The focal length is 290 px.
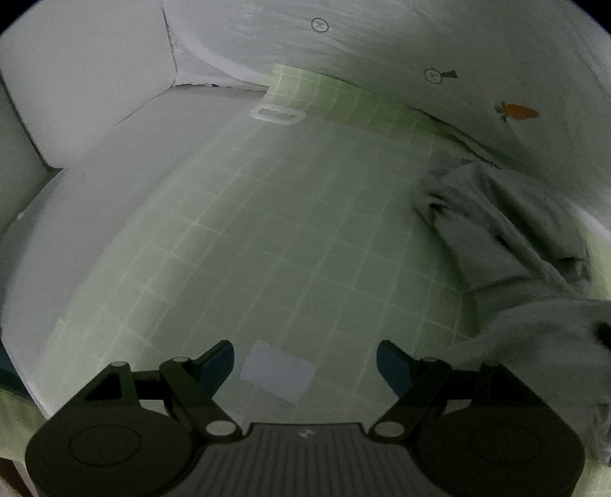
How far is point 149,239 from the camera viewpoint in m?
0.298

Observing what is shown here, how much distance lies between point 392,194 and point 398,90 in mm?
214

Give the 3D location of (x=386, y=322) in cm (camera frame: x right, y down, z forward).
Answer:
(7.4, 4.9, 25.8)

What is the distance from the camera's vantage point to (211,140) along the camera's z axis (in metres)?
0.401

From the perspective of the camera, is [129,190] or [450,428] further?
[129,190]

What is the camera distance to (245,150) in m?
0.385

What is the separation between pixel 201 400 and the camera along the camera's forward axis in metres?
0.070

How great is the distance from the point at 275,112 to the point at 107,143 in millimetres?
343

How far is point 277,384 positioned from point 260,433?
179 mm

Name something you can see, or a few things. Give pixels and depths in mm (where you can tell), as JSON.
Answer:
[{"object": "white ring-shaped handle", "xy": [277, 114]}, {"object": "small carrot sticker", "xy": [517, 112], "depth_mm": 294}, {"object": "green grid mat", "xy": [267, 237], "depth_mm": 304}, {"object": "grey cloth", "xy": [508, 229]}]

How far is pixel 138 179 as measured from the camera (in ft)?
1.163

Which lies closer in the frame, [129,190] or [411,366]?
[411,366]

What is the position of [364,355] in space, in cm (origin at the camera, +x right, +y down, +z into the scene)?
(5.0, 7.6, 24.0)

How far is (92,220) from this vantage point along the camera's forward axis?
0.314m

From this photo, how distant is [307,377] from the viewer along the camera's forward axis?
229mm

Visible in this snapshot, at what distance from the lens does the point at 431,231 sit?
0.317 m

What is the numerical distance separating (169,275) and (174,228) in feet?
0.213
